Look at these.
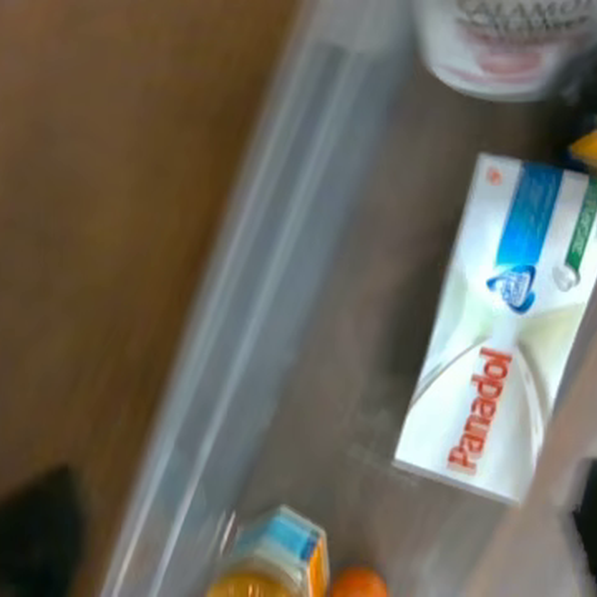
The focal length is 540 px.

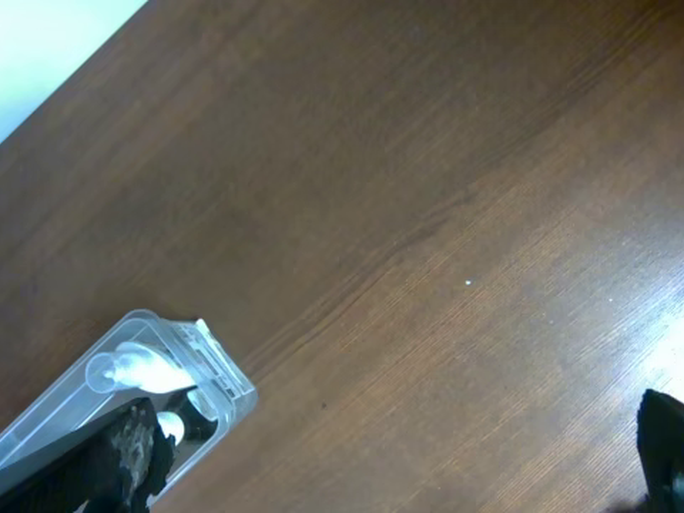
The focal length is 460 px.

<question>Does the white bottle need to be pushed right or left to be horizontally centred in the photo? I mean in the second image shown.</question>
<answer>right</answer>
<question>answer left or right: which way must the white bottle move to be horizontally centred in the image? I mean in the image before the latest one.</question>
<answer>left</answer>
